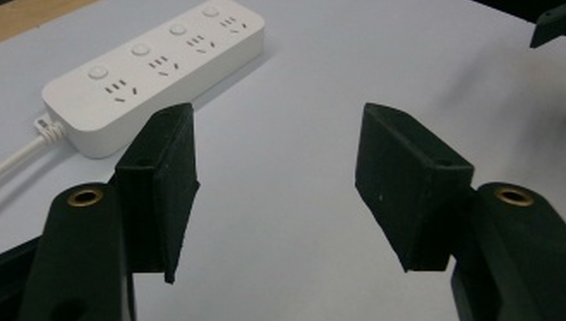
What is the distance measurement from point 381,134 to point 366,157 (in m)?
0.011

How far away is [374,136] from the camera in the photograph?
10.3 centimetres

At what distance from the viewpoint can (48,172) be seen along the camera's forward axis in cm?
25.5

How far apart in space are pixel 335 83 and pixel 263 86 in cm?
6.9

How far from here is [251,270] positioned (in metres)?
0.233

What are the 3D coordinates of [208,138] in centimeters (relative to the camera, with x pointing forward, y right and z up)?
(29.3, -6.0, 1.8)

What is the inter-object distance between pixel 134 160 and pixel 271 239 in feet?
0.591

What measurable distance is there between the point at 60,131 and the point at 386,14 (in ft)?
1.205

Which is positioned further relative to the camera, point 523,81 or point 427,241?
point 523,81

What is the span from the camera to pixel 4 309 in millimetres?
63

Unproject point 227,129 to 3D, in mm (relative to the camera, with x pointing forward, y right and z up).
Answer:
(302, -46, 25)

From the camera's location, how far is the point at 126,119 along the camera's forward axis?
0.859 ft

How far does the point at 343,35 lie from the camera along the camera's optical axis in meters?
0.403

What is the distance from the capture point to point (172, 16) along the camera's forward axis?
15.39 inches

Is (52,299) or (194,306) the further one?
(194,306)

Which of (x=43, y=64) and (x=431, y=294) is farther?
(x=43, y=64)

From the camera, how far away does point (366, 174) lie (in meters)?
0.107

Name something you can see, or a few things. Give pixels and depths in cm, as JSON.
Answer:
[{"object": "strip", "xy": [155, 72], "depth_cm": 28.6}]
